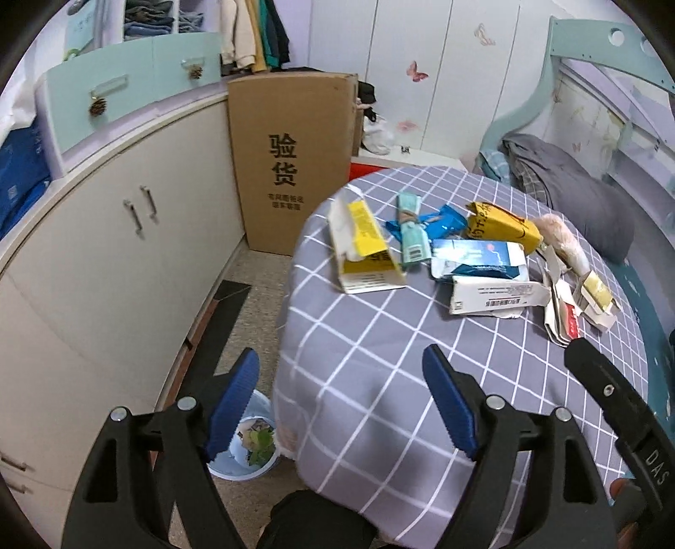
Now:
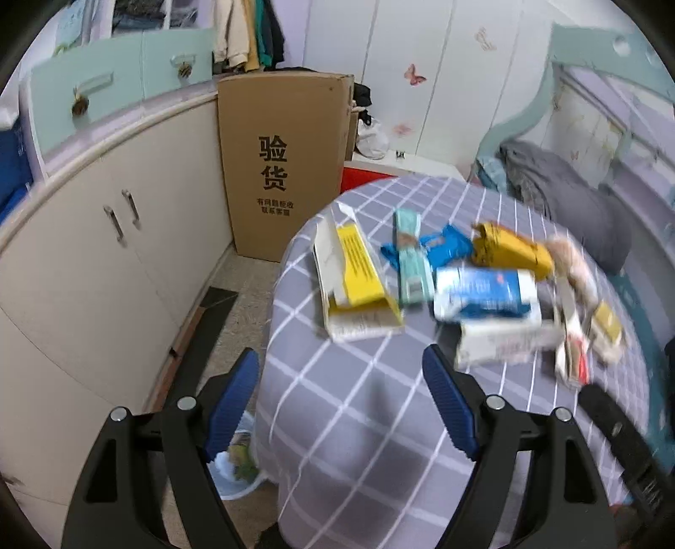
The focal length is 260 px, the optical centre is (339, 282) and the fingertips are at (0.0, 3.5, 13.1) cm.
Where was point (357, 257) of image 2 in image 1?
[365, 224]
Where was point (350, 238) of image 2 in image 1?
[359, 210]
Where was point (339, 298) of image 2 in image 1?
[351, 254]
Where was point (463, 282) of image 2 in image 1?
[457, 250]
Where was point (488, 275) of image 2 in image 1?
[480, 245]
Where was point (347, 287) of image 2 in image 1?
[357, 245]
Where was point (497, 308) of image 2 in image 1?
[487, 269]
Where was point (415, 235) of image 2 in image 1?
[415, 213]
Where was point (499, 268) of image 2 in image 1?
[490, 240]
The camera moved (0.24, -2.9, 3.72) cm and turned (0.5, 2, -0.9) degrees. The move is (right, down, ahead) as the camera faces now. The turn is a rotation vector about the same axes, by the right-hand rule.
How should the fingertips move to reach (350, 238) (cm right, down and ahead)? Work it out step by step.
Match in image 1: (359, 210)
Lens distortion: too large to triangulate
Estimated depth ≈ 18.4 cm
Right of the camera = (x − centre x) × depth / focal length = (350 − 339) × 18.4 / 260 = 0.8 cm
Down from the camera = (y − centre y) × depth / focal length = (238 − 282) × 18.4 / 260 = -3.1 cm
Offset = (right, down, depth) − fingertips = (0.8, -3.1, 18.4) − (0.0, 3.5, 13.1) = (0.8, -6.6, 5.3) cm
Between the fingers? no
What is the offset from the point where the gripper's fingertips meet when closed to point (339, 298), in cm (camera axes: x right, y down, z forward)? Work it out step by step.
Match in image 1: (351, 254)
Lens distortion: small
Without the rotation = (351, 254) rotated by (-0.5, -2, 0.9) degrees = (342, 256)
Parallax in y = 256 − 298 = -42 px
Pixels from centre = 256 − 282 = -26 px
Depth = (focal length × move down − pixels from centre × move ahead) / parallax = (260 × (-2.9) − (-26) × 3.72) / (-42) = (-754 − (-96.72)) / (-42) = -657.28 / (-42) = 15.6 cm
Right of the camera = (x − centre x) × depth / focal length = (339 − 339) × 15.6 / 260 = 0.0 cm
Down from the camera = (y − centre y) × depth / focal length = (298 − 282) × 15.6 / 260 = 1.0 cm
Offset = (right, down, depth) − fingertips = (0.0, 1.0, 15.6) − (0.0, 3.5, 13.1) = (0.0, -2.5, 2.5) cm
Between the fingers? no
